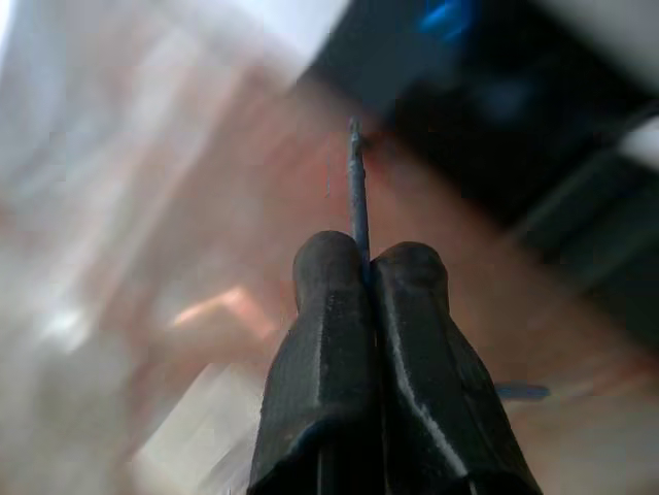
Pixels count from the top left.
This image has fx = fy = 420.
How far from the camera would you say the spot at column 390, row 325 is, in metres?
0.067 m.
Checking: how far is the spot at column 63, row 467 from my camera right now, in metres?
0.225 m.
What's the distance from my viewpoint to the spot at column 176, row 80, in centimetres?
14.7 cm.
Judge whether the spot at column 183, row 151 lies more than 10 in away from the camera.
Nope.
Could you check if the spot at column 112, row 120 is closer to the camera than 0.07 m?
Nope.
